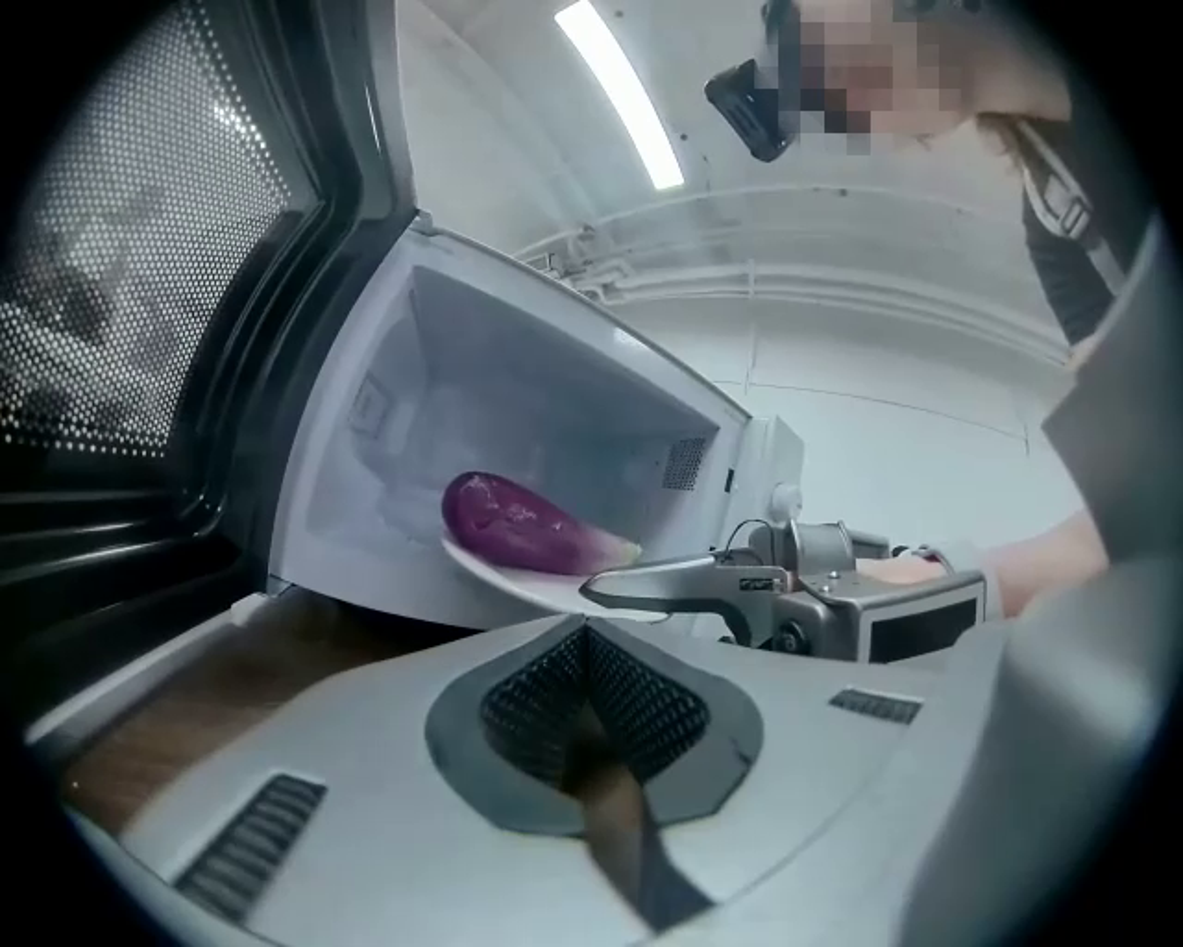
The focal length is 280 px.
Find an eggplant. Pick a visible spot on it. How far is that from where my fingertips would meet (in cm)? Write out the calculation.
Where the fingertips would meet: pixel (611, 602), depth ≈ 11.0 cm
Eggplant: pixel (509, 518), depth ≈ 15.0 cm
Forward = object depth - fingertip depth = 15.0 - 11.0 = 4.0 cm
Right of the fingertips ≈ -5.4 cm
Down from the fingertips ≈ -2.8 cm
Total distance = √(forward² + right² + down²) = √(4.0² + (-5.4)² + (-2.8)²) = 7.3 cm
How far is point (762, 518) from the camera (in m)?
0.242
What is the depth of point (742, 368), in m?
2.014
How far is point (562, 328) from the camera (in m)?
0.178
